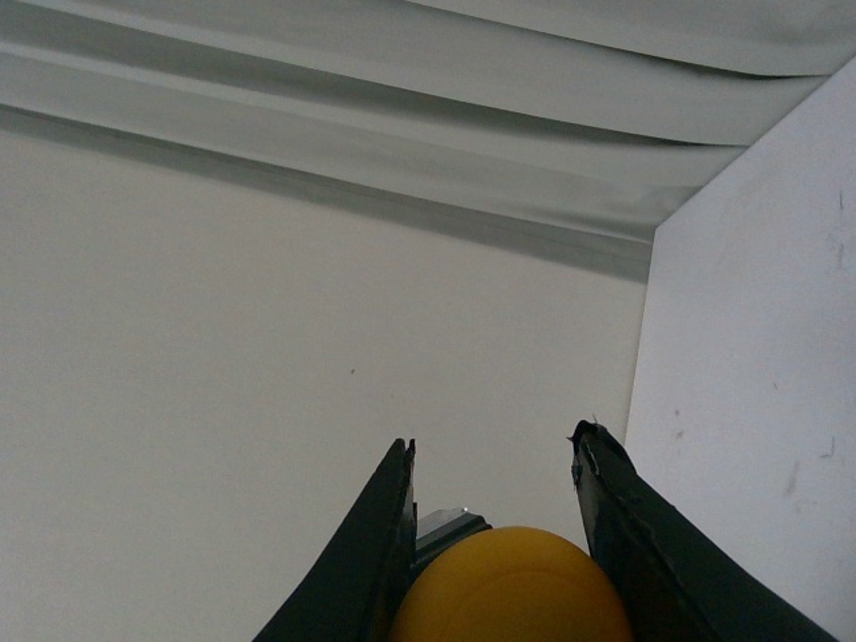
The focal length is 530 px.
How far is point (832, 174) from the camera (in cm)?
45.4
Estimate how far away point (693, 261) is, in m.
0.679
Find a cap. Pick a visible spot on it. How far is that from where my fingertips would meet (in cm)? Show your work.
Where the fingertips would meet: pixel (470, 446), depth ≈ 10.0 cm
Cap: pixel (515, 589), depth ≈ 7.0 cm
Forward = object depth − fingertip depth = 7.0 − 10.0 = -3.0 cm
Right of the fingertips ≈ 0.4 cm
Down from the fingertips ≈ 1.2 cm
Distance = √(forward² + right² + down²) = √((-3.0)² + 0.4² + 1.2²) = 3.3 cm
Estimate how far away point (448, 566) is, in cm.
7.5
